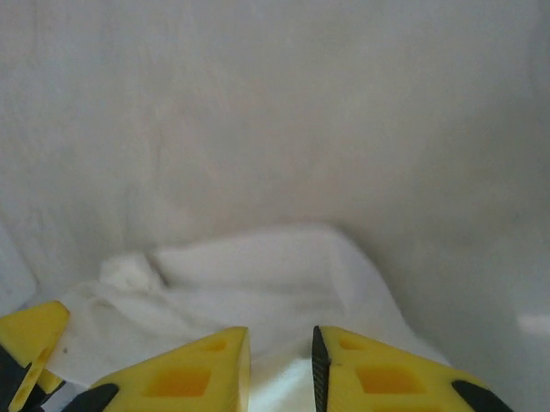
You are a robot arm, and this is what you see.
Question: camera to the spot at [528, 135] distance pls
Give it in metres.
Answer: 0.096 meters

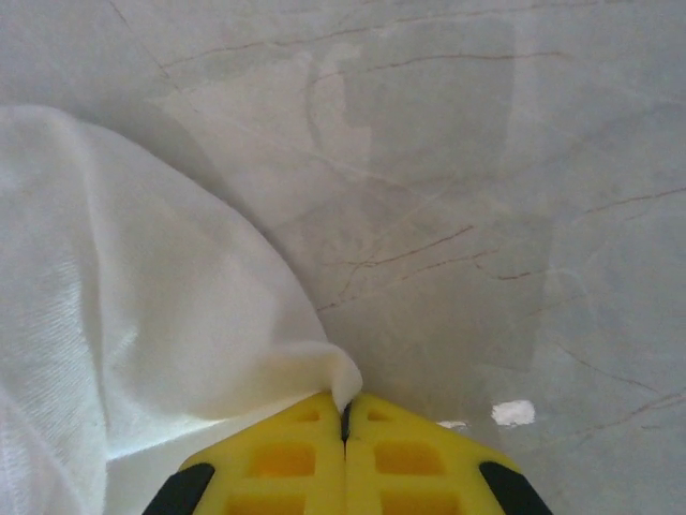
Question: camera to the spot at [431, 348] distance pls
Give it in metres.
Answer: 0.086 meters

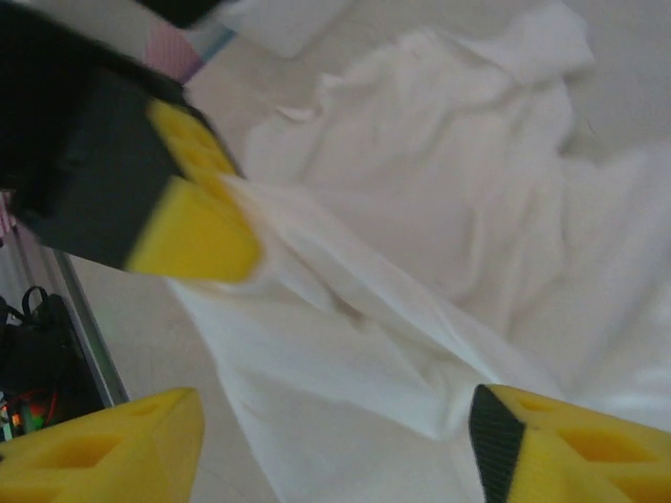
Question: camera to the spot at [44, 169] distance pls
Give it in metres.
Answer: 0.134 meters

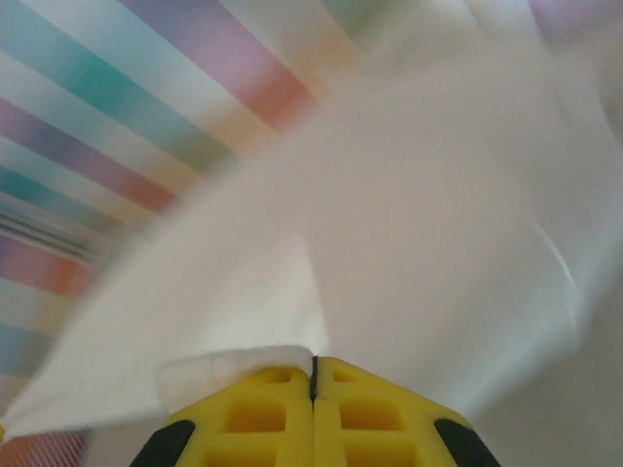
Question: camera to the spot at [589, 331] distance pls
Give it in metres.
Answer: 0.286 meters

